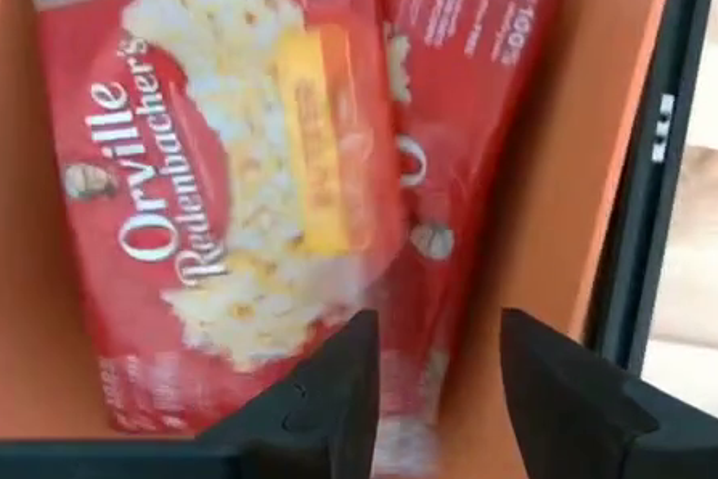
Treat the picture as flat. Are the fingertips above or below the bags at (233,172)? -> below
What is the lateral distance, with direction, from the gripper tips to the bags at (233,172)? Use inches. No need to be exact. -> left 2 inches
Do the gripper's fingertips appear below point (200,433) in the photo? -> no
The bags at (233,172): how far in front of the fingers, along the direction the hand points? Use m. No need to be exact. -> 0.05 meters
